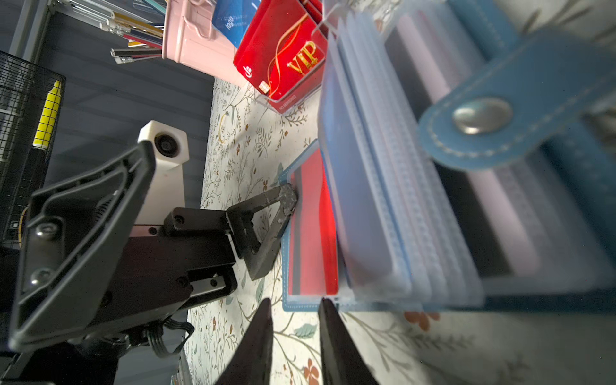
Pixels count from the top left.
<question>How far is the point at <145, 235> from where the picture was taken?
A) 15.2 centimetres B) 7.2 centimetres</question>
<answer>A) 15.2 centimetres</answer>
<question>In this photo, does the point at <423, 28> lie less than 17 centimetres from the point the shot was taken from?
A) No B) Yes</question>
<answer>B) Yes</answer>
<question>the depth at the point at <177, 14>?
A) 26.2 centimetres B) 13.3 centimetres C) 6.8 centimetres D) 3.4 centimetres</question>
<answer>A) 26.2 centimetres</answer>
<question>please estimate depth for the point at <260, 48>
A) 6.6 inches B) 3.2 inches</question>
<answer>A) 6.6 inches</answer>
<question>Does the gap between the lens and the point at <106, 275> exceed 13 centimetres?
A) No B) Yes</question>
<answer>A) No</answer>
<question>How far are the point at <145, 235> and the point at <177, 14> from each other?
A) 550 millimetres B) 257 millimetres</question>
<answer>B) 257 millimetres</answer>
